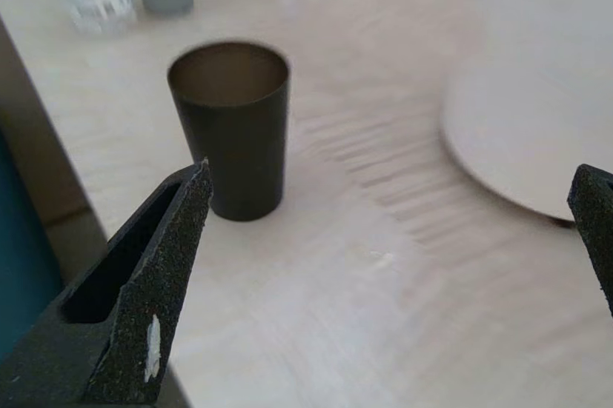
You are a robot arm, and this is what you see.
Operator: How wide is the dark brown-black cup at (x=231, y=124), for grasping purposes in mm? Digits only.
Robot: 69
Operator: How long is the dark brown-black cup at (x=231, y=124) in mm? Digits only.
Robot: 128
